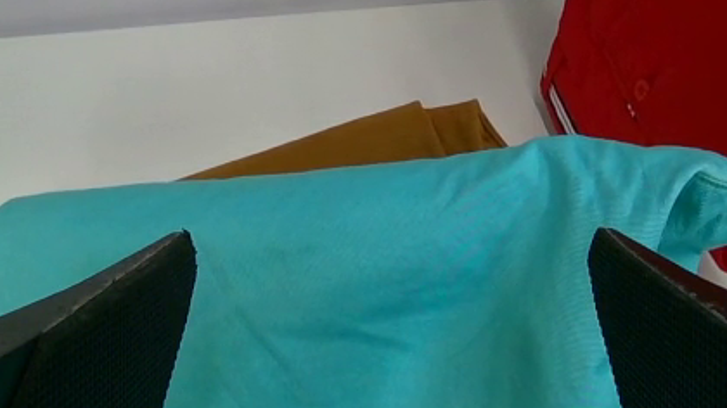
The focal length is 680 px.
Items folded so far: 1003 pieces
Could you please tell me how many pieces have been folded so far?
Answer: 1003 pieces
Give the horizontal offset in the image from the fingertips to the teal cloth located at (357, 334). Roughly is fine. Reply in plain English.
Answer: The off-center distance of the teal cloth located at (357, 334) from the gripper centerline is 1 cm to the left.
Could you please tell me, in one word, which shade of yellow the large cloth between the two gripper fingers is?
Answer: Teal
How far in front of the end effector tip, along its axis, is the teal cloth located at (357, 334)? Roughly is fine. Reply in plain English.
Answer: Projected onto the approach axis, the distance from the fingertips to the teal cloth located at (357, 334) comes to 2 cm.
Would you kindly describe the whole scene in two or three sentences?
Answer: A large teal cloth fills the lower part of the view, with a dark gripper finger on either side. Behind it, a brown folded item lies on a white surface, and a bright red item sits at the upper right.
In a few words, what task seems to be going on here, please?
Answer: Handling or folding cloth
